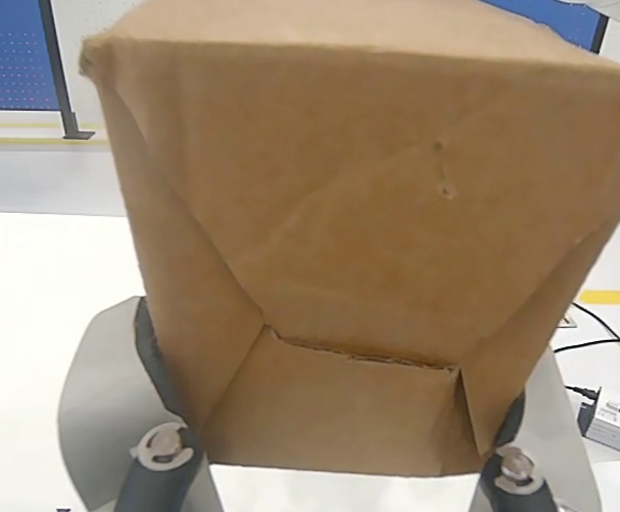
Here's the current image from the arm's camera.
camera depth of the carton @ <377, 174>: 0.076 m.
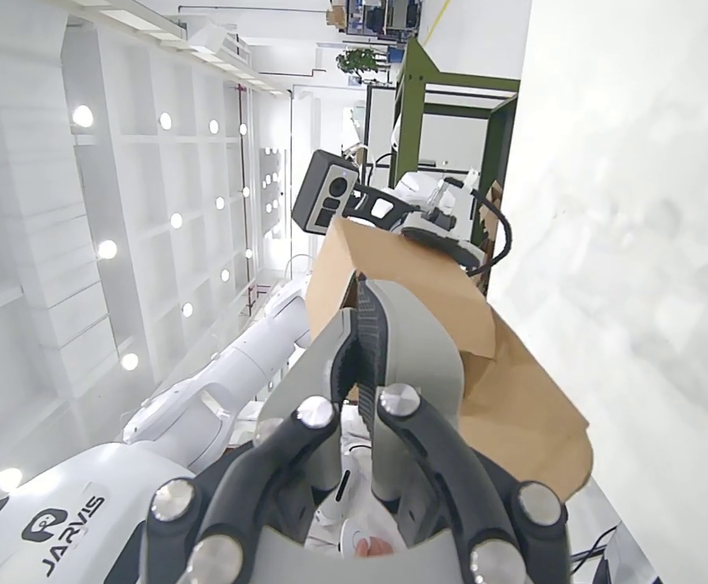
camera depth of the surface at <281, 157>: 7.133 m.
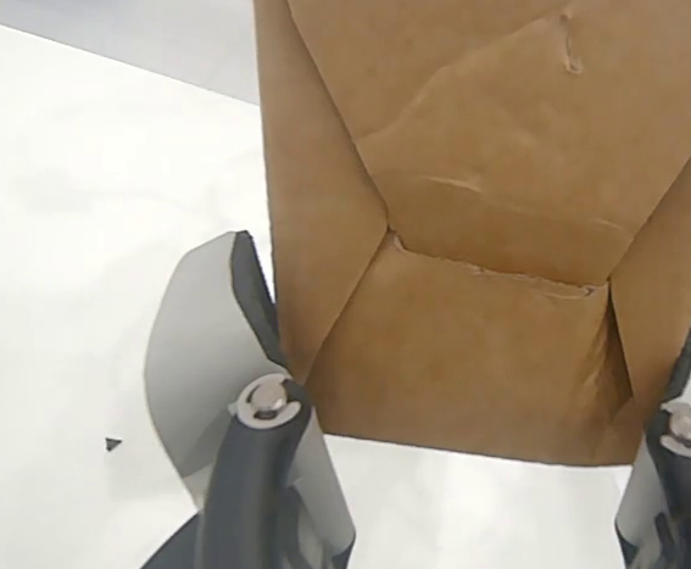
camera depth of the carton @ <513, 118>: 0.082 m.
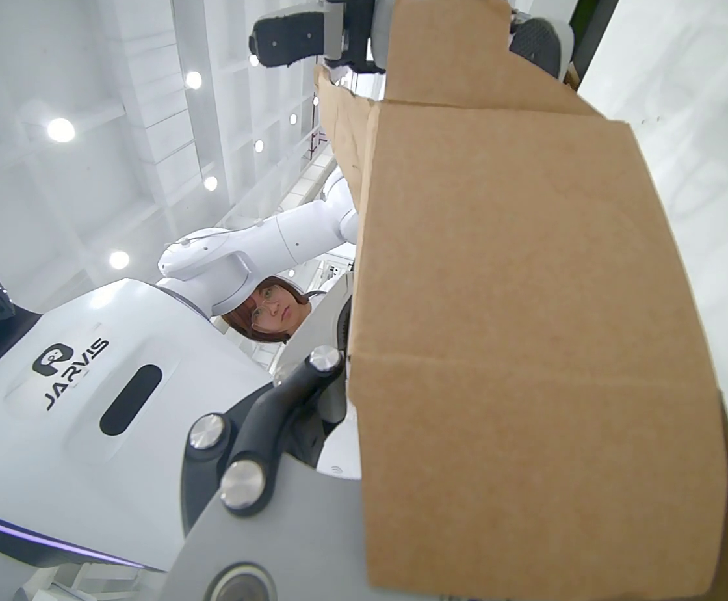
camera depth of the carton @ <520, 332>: 0.057 m.
